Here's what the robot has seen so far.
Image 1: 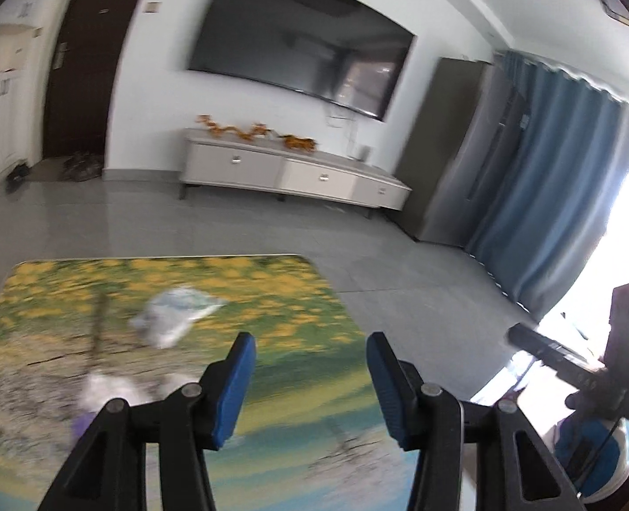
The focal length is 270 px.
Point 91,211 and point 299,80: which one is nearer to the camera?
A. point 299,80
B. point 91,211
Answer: B
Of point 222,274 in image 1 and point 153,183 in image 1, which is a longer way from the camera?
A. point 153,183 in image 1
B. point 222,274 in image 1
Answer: A
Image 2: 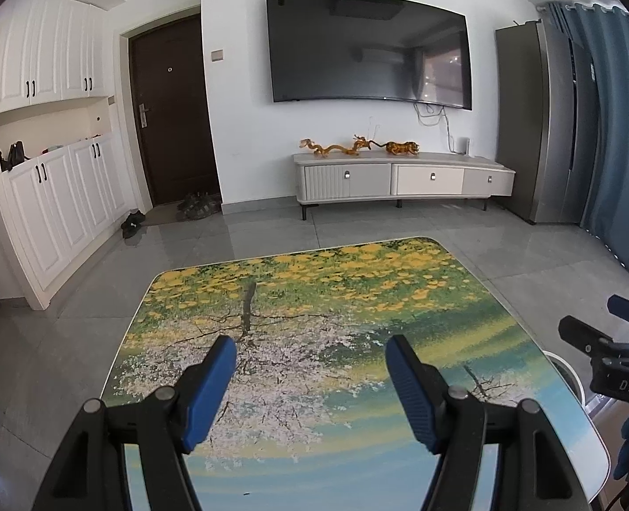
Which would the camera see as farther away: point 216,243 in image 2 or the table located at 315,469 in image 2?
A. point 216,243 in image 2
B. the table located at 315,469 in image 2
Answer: A
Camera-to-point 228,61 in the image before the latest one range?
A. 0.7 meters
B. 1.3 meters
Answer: B
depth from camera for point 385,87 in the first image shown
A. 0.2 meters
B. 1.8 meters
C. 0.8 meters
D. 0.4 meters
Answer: B
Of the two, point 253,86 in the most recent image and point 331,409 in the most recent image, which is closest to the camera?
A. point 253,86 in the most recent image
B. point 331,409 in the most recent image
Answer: B
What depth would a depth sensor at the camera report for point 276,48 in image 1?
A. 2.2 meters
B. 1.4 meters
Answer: B
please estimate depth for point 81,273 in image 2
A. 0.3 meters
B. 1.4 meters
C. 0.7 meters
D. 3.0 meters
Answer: B
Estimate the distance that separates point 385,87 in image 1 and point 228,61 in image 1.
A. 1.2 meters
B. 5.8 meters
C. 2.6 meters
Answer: A
